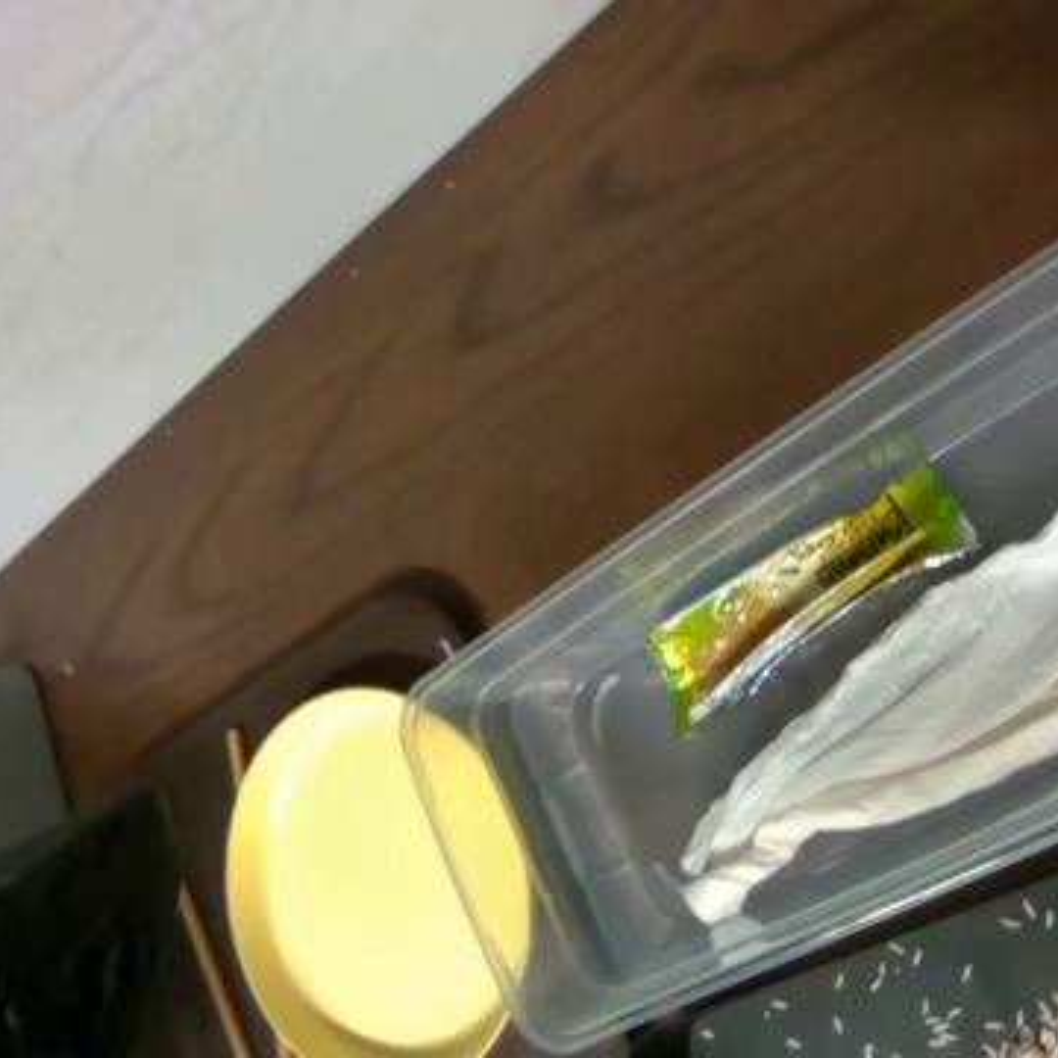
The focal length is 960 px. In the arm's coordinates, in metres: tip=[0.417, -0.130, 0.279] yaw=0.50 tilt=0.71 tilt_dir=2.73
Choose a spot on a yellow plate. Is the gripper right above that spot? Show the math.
Yellow plate: pixel (354, 936)
Where the gripper would land: (993, 704)
Gap right in the picture ≈ -0.308 m
Gap up in the picture ≈ -0.129 m
Picture right, in the arm's axes = (cos(yaw), sin(yaw)) = (cos(0.50), sin(0.50)) = (0.878, 0.479)
Picture up, in the arm's axes = (-sin(yaw), cos(yaw)) = (-0.479, 0.878)
Move = gap right · picture right + gap up · picture up = -0.308 · (0.878, 0.479) + (-0.129) · (-0.479, 0.878) = (-0.209, -0.261) m
New position = tip + move = (0.417, -0.130) + (-0.209, -0.261) = (0.208, -0.391) m
Length of the move = √((-0.209)² + (-0.261)²) = 0.334 m
Lined up (within 0.02 m)? 0.334 ≥ 0.02, so no
